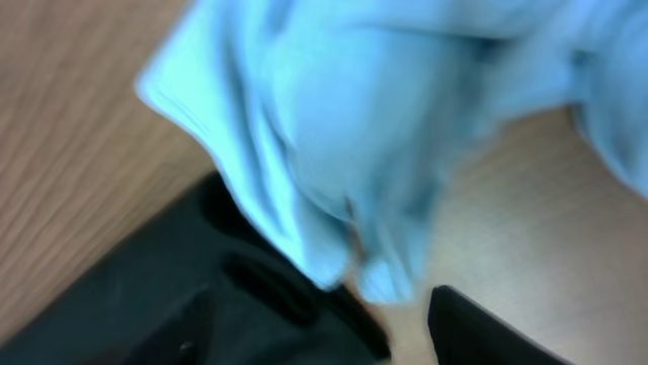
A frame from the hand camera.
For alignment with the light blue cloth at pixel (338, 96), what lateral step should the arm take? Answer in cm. Right by 0.7 cm.
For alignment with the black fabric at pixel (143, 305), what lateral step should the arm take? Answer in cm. Left by 12.5 cm.
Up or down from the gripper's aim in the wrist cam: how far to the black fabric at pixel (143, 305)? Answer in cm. Down by 10.3 cm.
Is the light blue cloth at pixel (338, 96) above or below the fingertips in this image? Above.
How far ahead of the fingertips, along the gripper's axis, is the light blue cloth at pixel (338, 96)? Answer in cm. 7.3 cm.
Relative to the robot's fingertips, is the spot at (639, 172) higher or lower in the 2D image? Higher.
